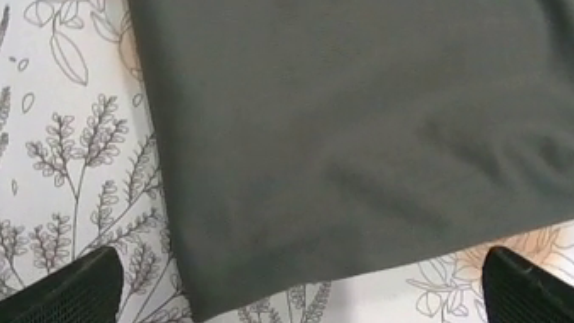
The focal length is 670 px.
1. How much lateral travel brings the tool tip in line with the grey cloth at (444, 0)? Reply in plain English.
To be in line with the grey cloth at (444, 0), the fingertips should slide 0.048 metres to the right.
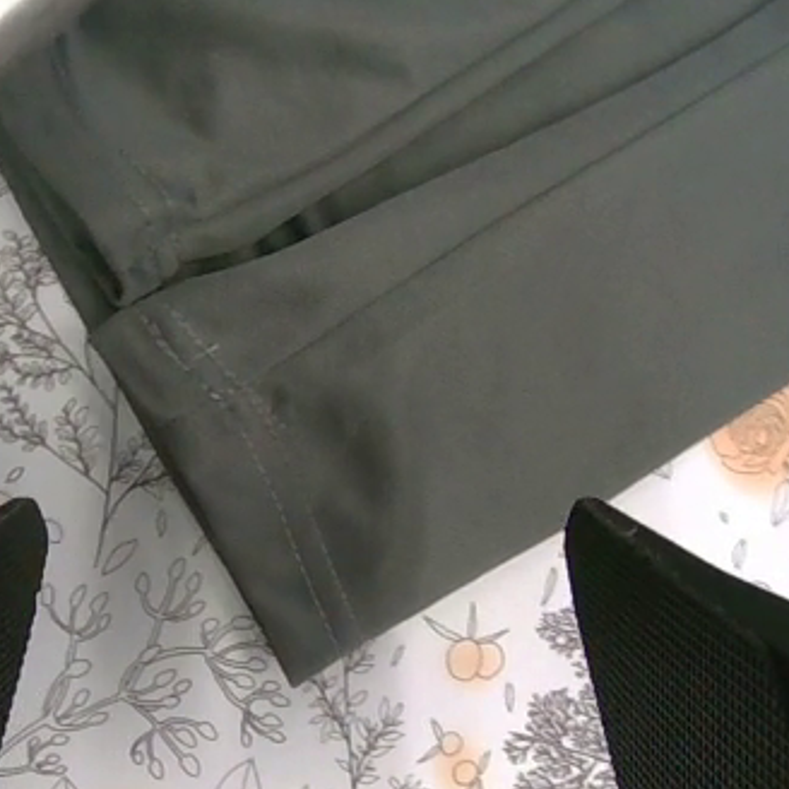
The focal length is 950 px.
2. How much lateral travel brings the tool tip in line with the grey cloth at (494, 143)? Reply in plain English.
To be in line with the grey cloth at (494, 143), the fingertips should slide 0.046 metres to the right.
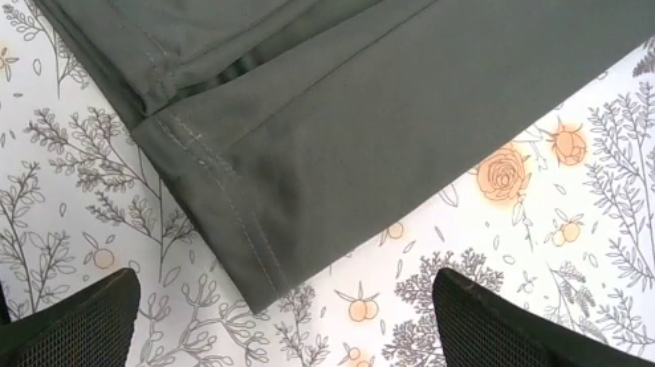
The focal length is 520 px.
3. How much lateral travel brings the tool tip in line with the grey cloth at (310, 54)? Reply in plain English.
To be in line with the grey cloth at (310, 54), the fingertips should slide 0.010 metres to the right.
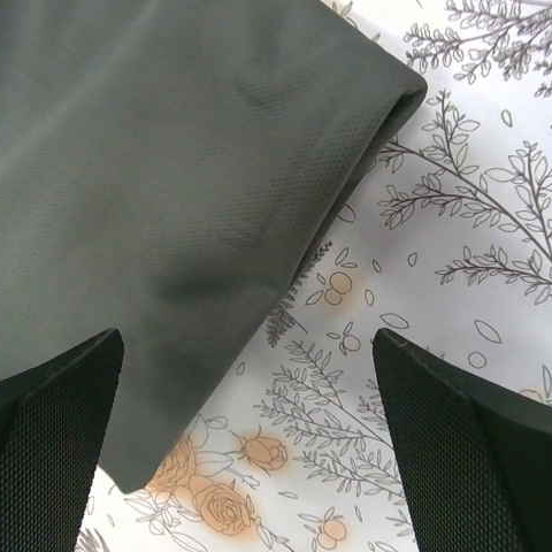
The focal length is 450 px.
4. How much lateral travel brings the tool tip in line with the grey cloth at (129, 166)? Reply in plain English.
To be in line with the grey cloth at (129, 166), the fingertips should slide 0.043 metres to the left.
